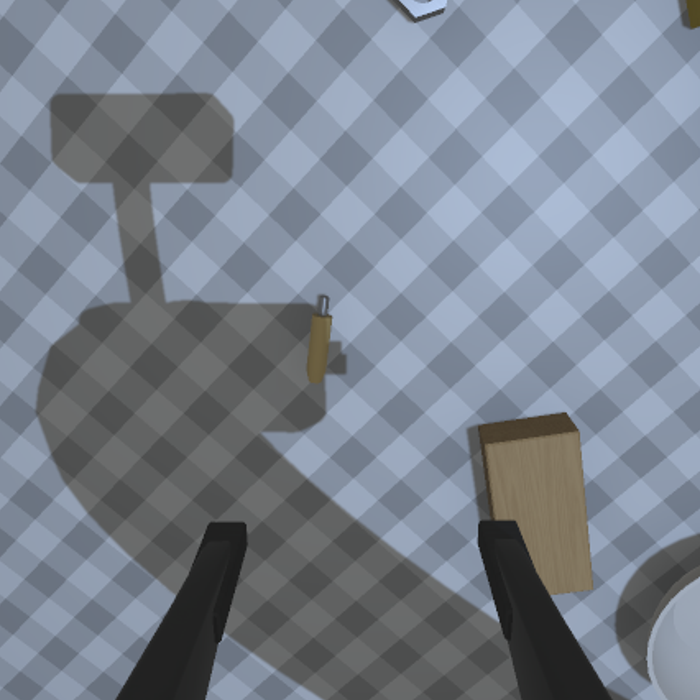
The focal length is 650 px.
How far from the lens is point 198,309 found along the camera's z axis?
0.37 m

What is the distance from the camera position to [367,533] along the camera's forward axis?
404 mm

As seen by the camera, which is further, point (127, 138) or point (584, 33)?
point (127, 138)

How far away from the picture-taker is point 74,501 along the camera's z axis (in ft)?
1.34

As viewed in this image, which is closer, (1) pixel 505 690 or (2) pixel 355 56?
(2) pixel 355 56

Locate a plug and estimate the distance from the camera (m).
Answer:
[319, 342], 0.360 m

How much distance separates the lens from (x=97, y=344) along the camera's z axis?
0.38 m

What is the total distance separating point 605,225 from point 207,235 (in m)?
0.21

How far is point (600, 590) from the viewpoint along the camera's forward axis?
0.41 metres

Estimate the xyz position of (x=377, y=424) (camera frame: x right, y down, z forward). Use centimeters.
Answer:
(1.6, 4.4, 38.4)

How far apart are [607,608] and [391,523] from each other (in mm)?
150

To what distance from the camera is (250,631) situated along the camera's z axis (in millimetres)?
429

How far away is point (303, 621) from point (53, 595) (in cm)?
16.3

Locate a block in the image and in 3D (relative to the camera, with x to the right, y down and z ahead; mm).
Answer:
(541, 495), at (106, 81, 358)

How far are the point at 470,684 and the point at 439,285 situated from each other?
270 millimetres

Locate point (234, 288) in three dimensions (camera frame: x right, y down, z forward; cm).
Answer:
(-6.4, -3.4, 36.6)

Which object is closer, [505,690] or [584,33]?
[584,33]

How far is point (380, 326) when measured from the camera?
0.37 m

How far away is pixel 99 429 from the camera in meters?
0.40
